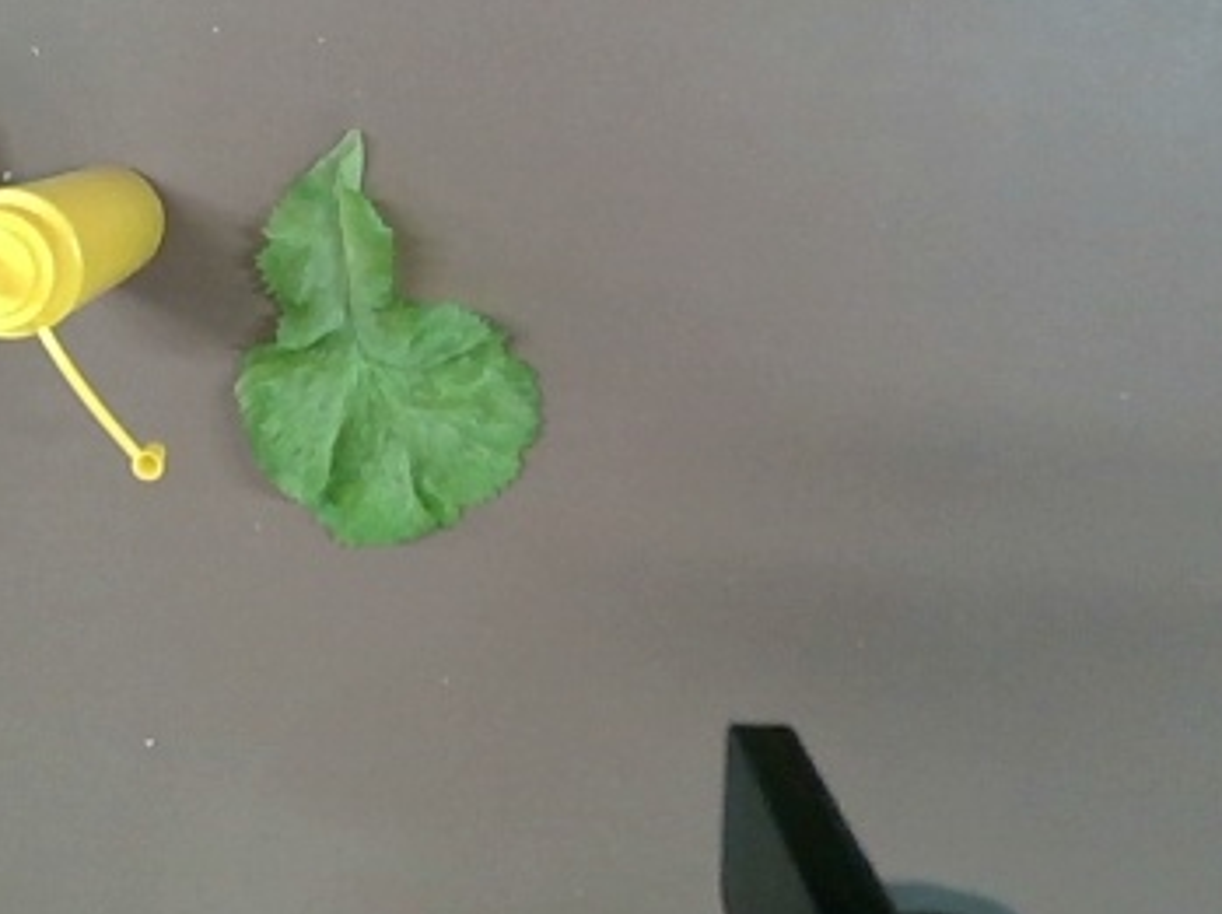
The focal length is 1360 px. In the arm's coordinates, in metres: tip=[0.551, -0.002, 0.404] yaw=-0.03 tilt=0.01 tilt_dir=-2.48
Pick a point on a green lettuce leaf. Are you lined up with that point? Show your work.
Green lettuce leaf: at (393, 411)
Where the gripper would land: (402, 285)
Gap right in the image ≈ -0.004 m
Gap up in the image ≈ -0.051 m
Image right, in the arm's axes = (cos(yaw), sin(yaw)) = (cos(-0.03), sin(-0.03)) = (1.000, -0.030)
Image up, in the arm's axes = (-sin(yaw), cos(yaw)) = (0.030, 1.000)
Move = gap right × image right + gap up × image up = -0.004 × (1.000, -0.030) + (-0.051) × (0.030, 1.000) = (-0.006, -0.051) m
New position = tip + move = (0.551, -0.002) + (-0.006, -0.051) = (0.545, -0.053) m
Distance to move = √((-0.006)² + (-0.051)²) = 0.051 m
Lined up (within 0.02 m)? 0.051 ≥ 0.02, so no
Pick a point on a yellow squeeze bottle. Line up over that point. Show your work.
Yellow squeeze bottle: at (26, 253)
Where the gripper would land: (402, 285)
Gap right in the image ≈ -0.112 m
Gap up in the image ≈ 0.032 m
Image right, in the arm's axes = (cos(yaw), sin(yaw)) = (cos(-0.03), sin(-0.03)) = (1.000, -0.030)
Image up, in the arm's axes = (-sin(yaw), cos(yaw)) = (0.030, 1.000)
Move = gap right × image right + gap up × image up = -0.112 × (1.000, -0.030) + 0.032 × (0.030, 1.000) = (-0.111, 0.035) m
New position = tip + move = (0.551, -0.002) + (-0.111, 0.035) = (0.440, 0.033) m
Distance to move = √((-0.111)² + 0.035²) = 0.116 m
Lined up already (within 0.02 m)? 0.116 ≥ 0.02, so no
